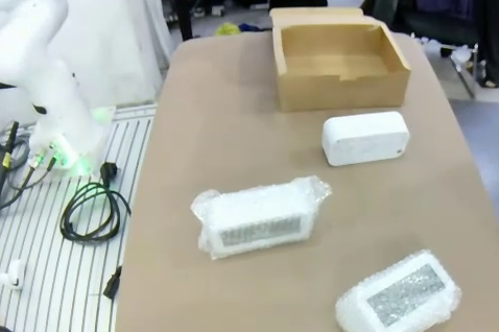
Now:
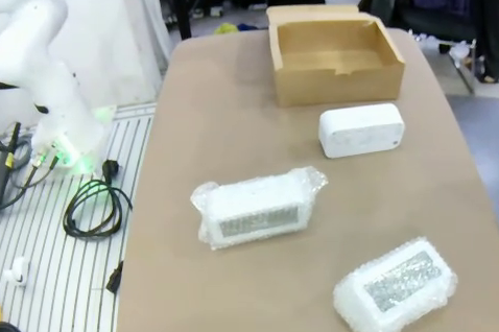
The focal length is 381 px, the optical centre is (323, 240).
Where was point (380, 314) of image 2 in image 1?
[383, 329]
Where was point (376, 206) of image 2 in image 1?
[379, 216]
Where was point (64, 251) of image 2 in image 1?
[61, 254]
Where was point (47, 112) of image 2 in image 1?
[45, 112]
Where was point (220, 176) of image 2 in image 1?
[221, 182]
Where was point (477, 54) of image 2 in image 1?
[479, 59]
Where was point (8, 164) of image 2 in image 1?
[5, 164]
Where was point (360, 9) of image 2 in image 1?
[364, 13]
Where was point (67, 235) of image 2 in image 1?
[64, 238]
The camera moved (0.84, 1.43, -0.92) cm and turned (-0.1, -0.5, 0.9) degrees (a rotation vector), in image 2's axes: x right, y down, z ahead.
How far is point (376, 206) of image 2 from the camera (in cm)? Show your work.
Same point in image 1: (379, 216)
Lens distortion: small
Corrected for the turn = (379, 216) rotated by (0.1, 0.5, -0.9) degrees = (382, 214)
Shift in y = 214 - 206 = 8 px, too small to triangulate
Estimated depth ≈ 58.9 cm
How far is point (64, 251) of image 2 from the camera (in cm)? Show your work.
Same point in image 1: (61, 254)
Lens distortion: too large to triangulate
Estimated depth ≈ 66.8 cm
